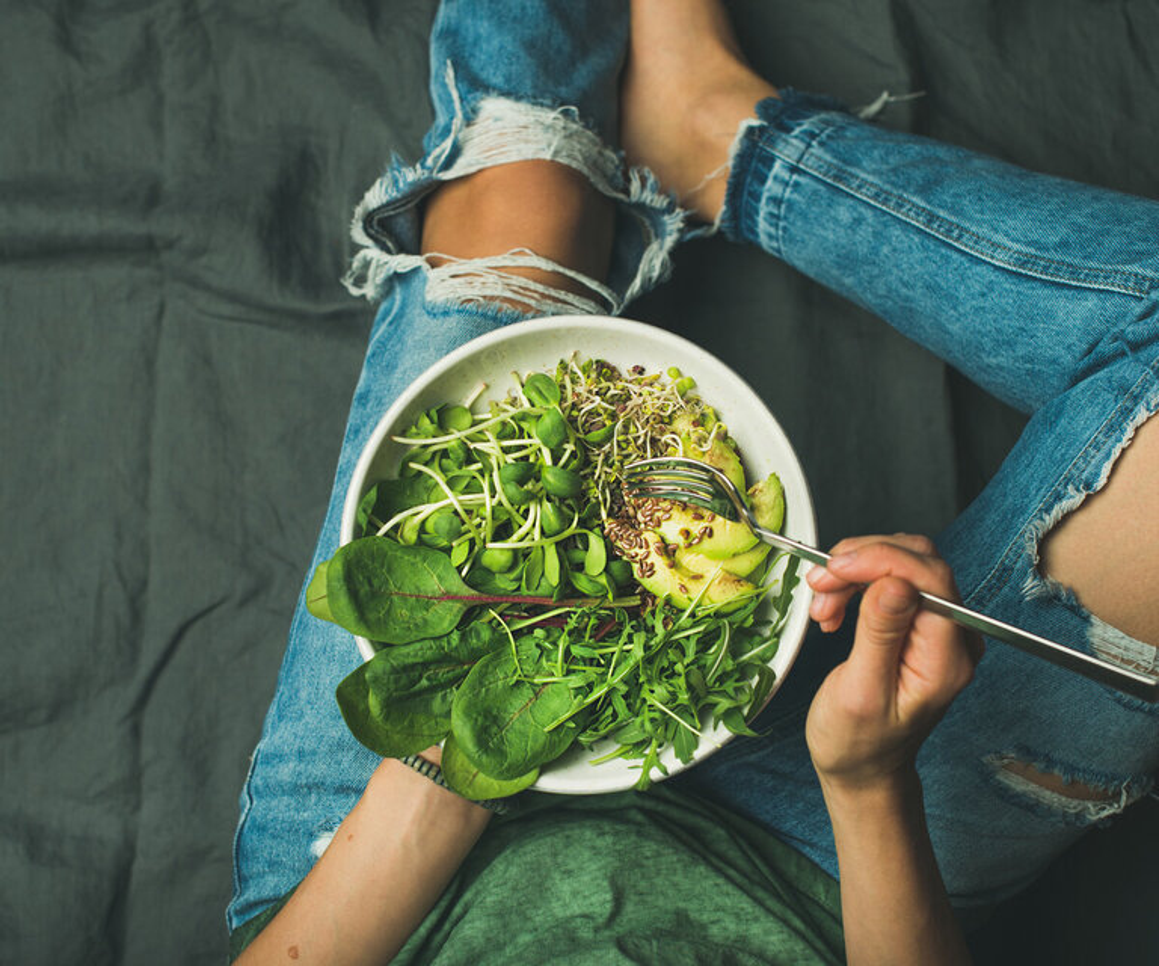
What's farther from the viewpoint: the white bowl rim at (619, 329) or the denim cuff at (771, 162)? -> Farther: the denim cuff
Does the white ceramic bowl at (617, 352) measure less than 6 inches from side to side? (yes/no) -> No
Could a parallel gripper set to 4.3 inches close around the white bowl rim at (619, 329)? (yes/no) -> No
Depth to the white ceramic bowl at (617, 352), please. (Unit: inches) -> I'd estimate 24.8 inches.
